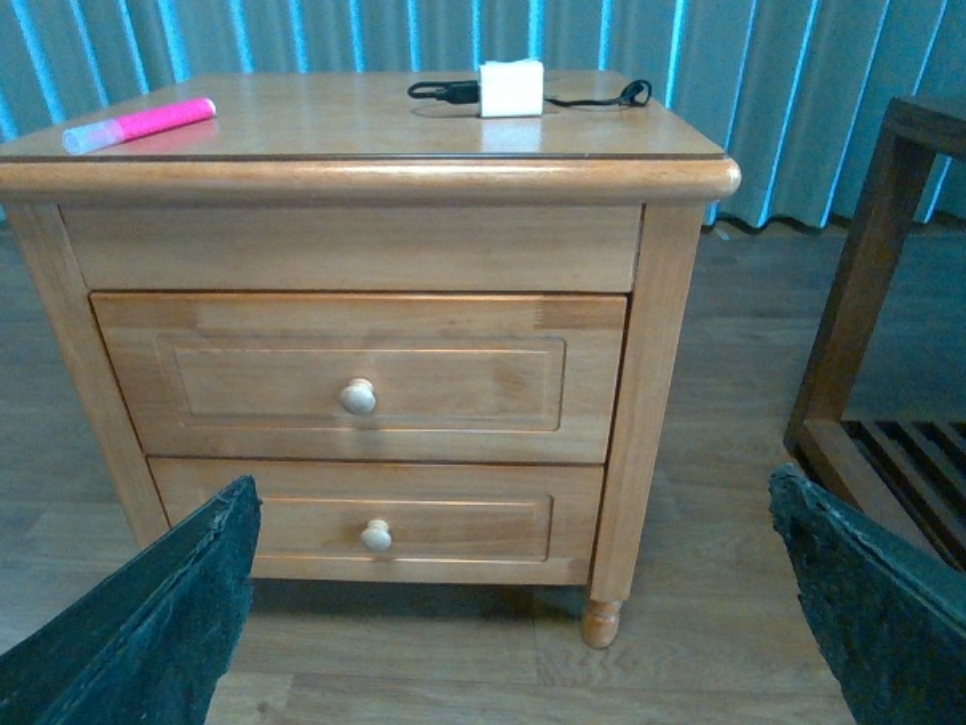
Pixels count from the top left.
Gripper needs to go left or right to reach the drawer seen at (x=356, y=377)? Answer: I'd say left.
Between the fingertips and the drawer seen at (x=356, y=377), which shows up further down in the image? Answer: In the image, the fingertips appear further down.
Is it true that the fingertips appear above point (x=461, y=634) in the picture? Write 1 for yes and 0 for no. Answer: 1.
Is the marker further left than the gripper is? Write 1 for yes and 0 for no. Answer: 1
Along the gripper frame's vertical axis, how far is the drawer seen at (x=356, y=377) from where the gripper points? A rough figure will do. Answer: Go 18cm down.
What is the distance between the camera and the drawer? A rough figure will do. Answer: It's 47cm away.
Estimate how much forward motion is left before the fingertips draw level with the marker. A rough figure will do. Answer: 37cm more.
